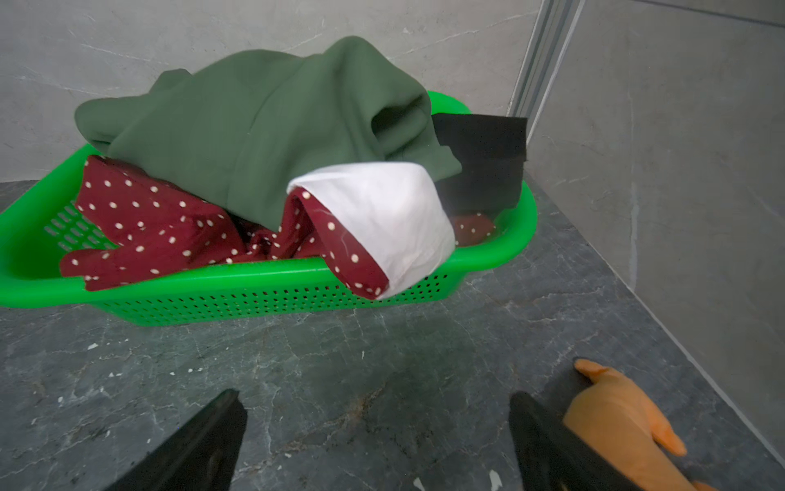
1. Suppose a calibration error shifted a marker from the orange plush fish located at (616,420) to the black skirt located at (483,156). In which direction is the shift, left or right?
Left.
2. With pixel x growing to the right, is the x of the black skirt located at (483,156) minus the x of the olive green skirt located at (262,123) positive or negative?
Positive.
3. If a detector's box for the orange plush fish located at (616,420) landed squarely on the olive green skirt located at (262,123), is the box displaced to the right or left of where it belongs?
Left.
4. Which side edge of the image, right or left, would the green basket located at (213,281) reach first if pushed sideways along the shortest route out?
Left.
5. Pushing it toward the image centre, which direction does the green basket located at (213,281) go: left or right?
Right.
